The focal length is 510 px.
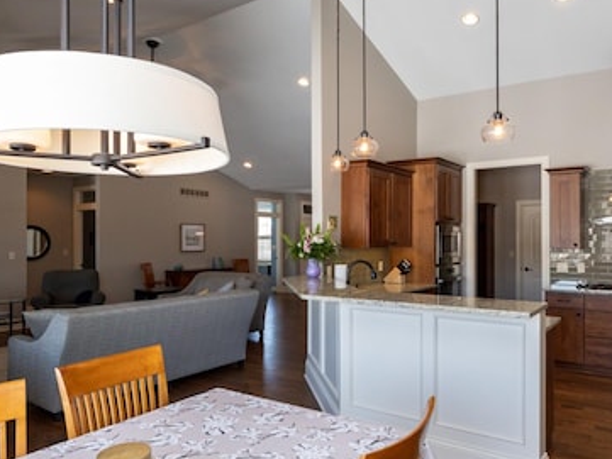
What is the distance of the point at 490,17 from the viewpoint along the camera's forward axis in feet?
17.4

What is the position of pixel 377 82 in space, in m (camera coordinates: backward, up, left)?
(-6.11, 1.73, -0.87)

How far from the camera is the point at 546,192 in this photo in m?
5.76

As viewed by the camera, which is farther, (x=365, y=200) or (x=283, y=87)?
(x=283, y=87)

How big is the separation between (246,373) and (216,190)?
23.2 ft

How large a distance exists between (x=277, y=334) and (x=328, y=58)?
390 cm

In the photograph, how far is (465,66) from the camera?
19.8ft

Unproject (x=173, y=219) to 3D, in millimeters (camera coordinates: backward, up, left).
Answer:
(-10989, 178, 2751)

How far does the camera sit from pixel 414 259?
20.2 feet

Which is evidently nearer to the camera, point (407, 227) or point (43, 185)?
point (407, 227)

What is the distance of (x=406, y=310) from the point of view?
10.6ft

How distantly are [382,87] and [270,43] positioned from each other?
1.74 meters

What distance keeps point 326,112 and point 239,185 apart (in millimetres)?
7226

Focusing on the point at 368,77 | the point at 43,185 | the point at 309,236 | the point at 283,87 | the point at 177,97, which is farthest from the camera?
the point at 43,185

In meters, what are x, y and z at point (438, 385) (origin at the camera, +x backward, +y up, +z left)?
(-3.03, -0.97, -0.83)

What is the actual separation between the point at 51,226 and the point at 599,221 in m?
10.2

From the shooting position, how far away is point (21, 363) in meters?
4.21

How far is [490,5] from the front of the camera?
5173 mm

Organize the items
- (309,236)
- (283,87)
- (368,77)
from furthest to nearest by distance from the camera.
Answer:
(283,87) > (368,77) > (309,236)

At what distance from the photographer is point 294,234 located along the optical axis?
529 inches

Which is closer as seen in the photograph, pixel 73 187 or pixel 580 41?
pixel 580 41

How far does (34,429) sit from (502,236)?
7.26 m

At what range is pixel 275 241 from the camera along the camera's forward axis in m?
13.1
